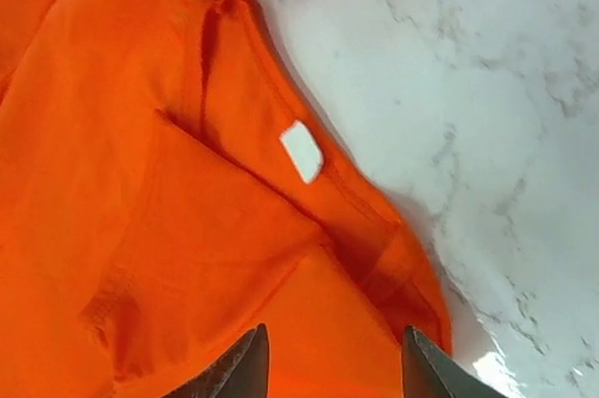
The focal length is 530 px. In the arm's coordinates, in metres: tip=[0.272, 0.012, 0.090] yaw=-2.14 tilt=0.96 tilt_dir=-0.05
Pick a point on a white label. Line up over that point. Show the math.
White label: at (300, 149)
Spot straight below the gripper: (441, 309)
Offset right in the picture ~ -0.066 m
Offset up in the picture ~ 0.067 m
Picture right, in the arm's axes = (cos(yaw), sin(yaw)) = (cos(-2.14), sin(-2.14)) = (-0.539, -0.842)
Picture up, in the arm's axes = (-sin(yaw), cos(yaw)) = (0.842, -0.539)
Move = offset right * picture right + offset up * picture up = -0.066 * (-0.539, -0.842) + 0.067 * (0.842, -0.539) = (0.092, 0.019) m
Goal = tip + move = (0.272, 0.012) + (0.092, 0.019) = (0.364, 0.031) m
Length of the move = sqrt(0.092**2 + 0.019**2) = 0.094 m
Lined up before moving (within 0.02 m)? 0.094 >= 0.02, so no
